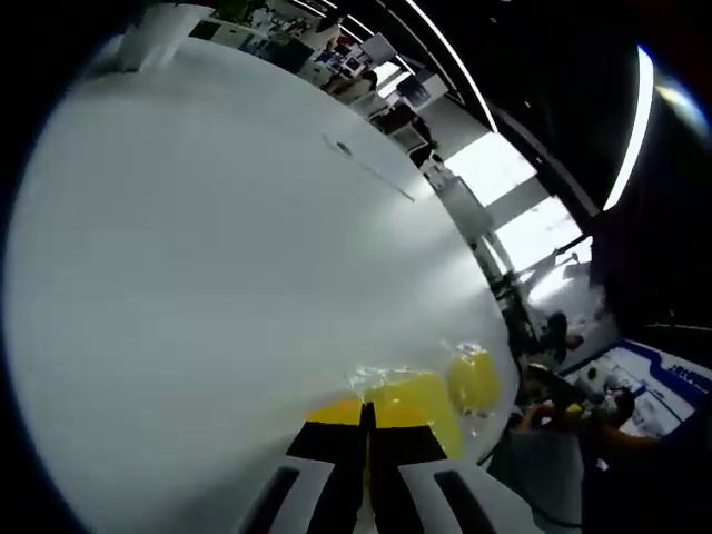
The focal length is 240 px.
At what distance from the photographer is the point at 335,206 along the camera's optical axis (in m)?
0.267

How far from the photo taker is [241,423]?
0.094 meters

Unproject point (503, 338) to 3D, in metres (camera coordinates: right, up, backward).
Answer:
(0.417, -0.145, -0.636)

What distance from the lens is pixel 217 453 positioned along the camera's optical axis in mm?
76

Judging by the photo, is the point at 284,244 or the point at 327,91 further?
the point at 327,91

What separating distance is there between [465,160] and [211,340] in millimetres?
5935

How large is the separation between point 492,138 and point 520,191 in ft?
5.081

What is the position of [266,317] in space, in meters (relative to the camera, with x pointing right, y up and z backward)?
(-0.064, -0.016, -0.138)

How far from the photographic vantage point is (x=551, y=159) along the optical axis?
2762mm

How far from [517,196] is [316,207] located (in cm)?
529.2

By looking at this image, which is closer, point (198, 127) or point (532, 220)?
point (198, 127)

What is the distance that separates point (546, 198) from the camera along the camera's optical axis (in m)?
3.580

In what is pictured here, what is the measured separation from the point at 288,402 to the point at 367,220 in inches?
9.97

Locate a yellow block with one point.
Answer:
(406, 398)

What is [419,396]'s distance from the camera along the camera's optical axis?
0.141 meters

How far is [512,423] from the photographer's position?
1.231ft

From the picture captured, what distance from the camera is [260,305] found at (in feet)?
0.456

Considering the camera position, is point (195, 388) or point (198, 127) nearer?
point (195, 388)
